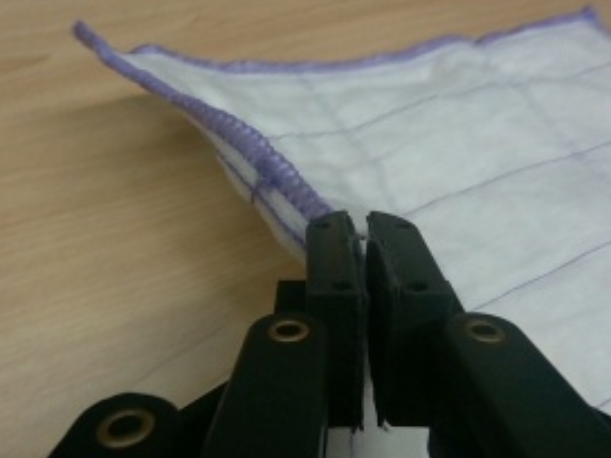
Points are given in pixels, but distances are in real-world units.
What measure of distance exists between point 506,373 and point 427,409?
0.073ft

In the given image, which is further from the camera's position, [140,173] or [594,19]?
[594,19]

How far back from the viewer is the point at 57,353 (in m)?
0.146

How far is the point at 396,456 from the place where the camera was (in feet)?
0.431

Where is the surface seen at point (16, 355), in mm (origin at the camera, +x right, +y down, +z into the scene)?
(-85, 38, 144)

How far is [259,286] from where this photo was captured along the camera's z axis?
6.53 inches

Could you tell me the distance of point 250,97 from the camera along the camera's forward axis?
0.697 feet

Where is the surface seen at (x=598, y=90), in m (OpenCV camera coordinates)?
(0.152, -0.072, 0.250)

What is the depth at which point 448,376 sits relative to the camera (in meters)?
0.069

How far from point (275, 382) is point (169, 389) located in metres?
0.094

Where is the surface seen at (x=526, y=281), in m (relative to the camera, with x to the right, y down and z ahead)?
(0.083, 0.020, 0.180)

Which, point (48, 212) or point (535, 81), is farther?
point (535, 81)

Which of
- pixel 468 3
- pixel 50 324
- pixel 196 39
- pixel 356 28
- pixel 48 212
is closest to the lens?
pixel 50 324

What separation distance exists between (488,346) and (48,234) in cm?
15.2

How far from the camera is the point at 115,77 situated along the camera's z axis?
21.3 centimetres

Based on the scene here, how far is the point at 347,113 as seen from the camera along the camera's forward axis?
21.7 centimetres

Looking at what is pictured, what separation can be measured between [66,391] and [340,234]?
0.320 ft

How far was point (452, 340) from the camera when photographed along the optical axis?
69 millimetres

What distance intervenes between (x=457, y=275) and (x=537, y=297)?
0.101 ft

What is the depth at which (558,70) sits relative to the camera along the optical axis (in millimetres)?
255

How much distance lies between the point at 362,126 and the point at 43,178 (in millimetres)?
128

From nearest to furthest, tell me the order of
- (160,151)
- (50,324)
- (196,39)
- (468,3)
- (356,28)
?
(50,324)
(160,151)
(196,39)
(356,28)
(468,3)
